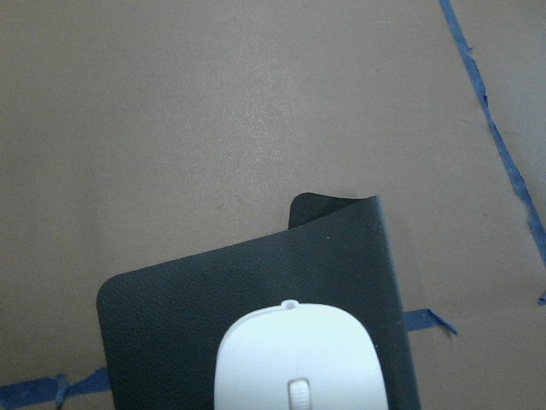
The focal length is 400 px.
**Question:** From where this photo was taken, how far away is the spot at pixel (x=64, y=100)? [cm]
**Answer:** About 21.8 centimetres.

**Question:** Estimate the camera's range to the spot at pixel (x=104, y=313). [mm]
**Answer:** The depth is 181 millimetres.

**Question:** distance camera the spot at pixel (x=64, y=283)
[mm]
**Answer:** 184 millimetres.

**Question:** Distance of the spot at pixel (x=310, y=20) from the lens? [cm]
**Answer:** That's 27.5 centimetres.

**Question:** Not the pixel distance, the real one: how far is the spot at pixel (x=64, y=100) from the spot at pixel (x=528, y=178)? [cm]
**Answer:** roughly 28.8 centimetres

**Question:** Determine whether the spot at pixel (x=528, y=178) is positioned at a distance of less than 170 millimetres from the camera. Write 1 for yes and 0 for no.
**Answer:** 0

